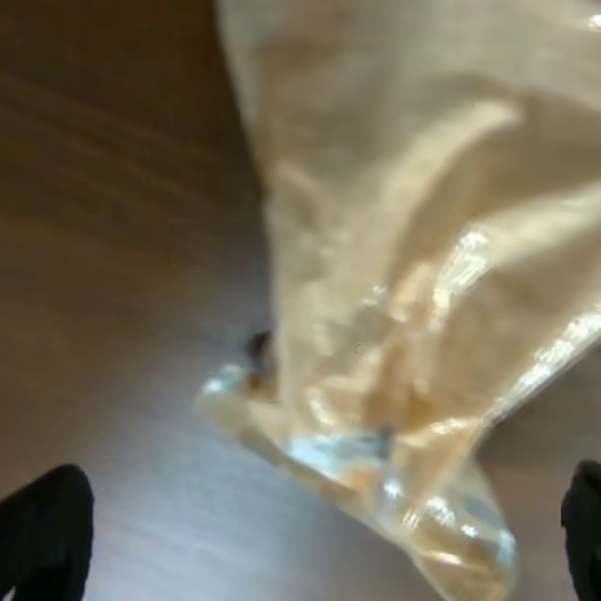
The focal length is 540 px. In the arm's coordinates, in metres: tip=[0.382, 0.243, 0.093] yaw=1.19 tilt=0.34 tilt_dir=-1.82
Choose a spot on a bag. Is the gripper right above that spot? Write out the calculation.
Bag: at (481, 251)
Where the gripper would land: (446, 268)
Gap right in the picture: about 0.010 m
Gap up in the picture: about 0.007 m
Picture right, in the arm's axes = (cos(yaw), sin(yaw)) = (cos(1.19), sin(1.19)) = (0.372, 0.928)
Picture up, in the arm's axes = (-sin(yaw), cos(yaw)) = (-0.928, 0.372)
Move = gap right * picture right + gap up * picture up = 0.010 * (0.372, 0.928) + 0.007 * (-0.928, 0.372) = (-0.003, 0.012) m
New position = tip + move = (0.382, 0.243) + (-0.003, 0.012) = (0.379, 0.255) m
Length of the move = sqrt((-0.003)^2 + 0.012^2) = 0.012 m
Lined up (within 0.02 m)? 0.012 < 0.02, so yes
